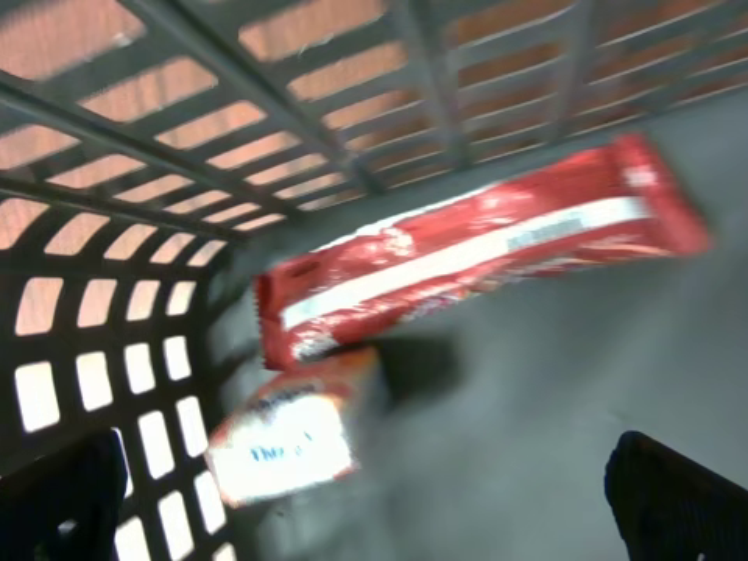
the red wrapper at pixel (596, 211) lateral position vs fingertips (millimetres) = right by 84
the barcode left-right relation to gripper = right
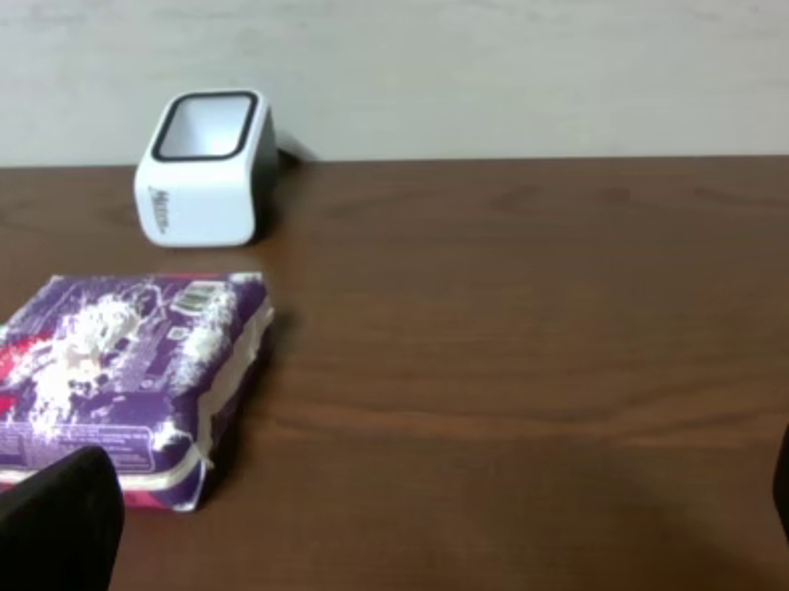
the barcode at pixel (198, 296) lateral position vs fingertips (millimetres) = left by 122
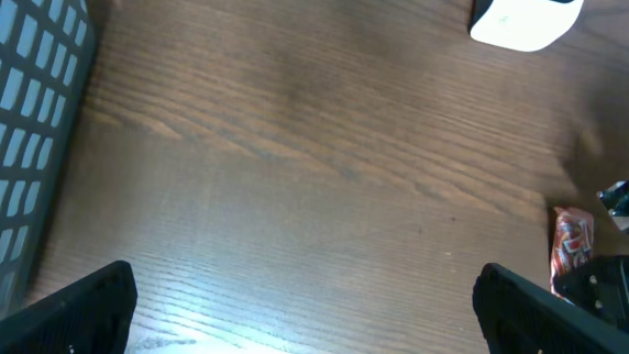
the red wrapper lateral position vs fingertips (millimetres) = right by 293
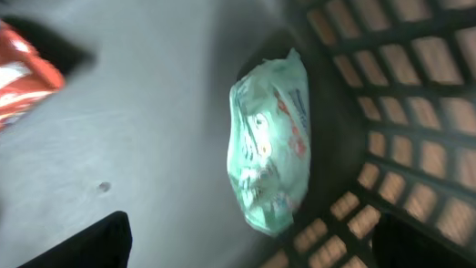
the red wrapper lateral position vs fingertips (millimetres) = left by 123
